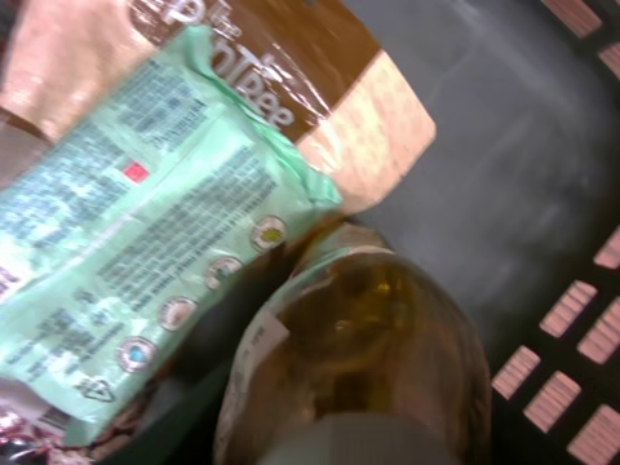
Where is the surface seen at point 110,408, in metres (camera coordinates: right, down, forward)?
(-0.066, 0.058, 0.143)

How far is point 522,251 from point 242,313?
0.129 m

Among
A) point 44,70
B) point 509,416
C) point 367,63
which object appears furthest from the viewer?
point 367,63

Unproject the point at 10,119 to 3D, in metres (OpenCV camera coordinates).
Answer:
(-0.091, -0.034, 0.135)

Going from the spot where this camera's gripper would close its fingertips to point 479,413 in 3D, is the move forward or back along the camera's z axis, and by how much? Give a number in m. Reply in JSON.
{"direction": "back", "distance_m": 0.028}

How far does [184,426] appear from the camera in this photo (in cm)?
6.5

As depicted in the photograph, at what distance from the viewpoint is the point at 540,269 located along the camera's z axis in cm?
18.5

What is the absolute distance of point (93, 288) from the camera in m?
0.135

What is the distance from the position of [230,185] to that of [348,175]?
0.160 ft

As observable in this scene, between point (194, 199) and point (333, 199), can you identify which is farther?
point (333, 199)

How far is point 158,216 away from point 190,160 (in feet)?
0.065

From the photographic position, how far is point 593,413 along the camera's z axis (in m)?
0.128

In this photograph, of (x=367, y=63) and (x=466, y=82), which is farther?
(x=466, y=82)

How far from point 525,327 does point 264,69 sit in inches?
5.95

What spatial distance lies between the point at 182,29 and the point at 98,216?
0.064m

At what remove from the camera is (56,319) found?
135 mm

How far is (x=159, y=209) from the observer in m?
0.134

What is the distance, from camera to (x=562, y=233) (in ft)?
0.603

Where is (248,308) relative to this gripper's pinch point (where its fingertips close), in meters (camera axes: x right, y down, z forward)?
(-0.032, -0.002, 0.083)

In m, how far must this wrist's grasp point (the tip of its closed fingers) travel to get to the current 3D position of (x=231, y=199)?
0.069

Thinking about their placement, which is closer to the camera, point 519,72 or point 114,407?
point 114,407

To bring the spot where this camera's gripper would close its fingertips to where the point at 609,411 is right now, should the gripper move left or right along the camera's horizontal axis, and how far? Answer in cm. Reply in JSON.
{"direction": "right", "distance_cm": 8.8}

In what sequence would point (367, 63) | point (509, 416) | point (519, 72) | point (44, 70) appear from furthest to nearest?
point (519, 72) → point (367, 63) → point (44, 70) → point (509, 416)

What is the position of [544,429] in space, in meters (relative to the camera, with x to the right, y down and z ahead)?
(0.082, 0.069, 0.139)

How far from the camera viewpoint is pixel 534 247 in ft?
0.610

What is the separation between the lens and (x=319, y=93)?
0.150 meters

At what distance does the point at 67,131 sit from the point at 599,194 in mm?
211
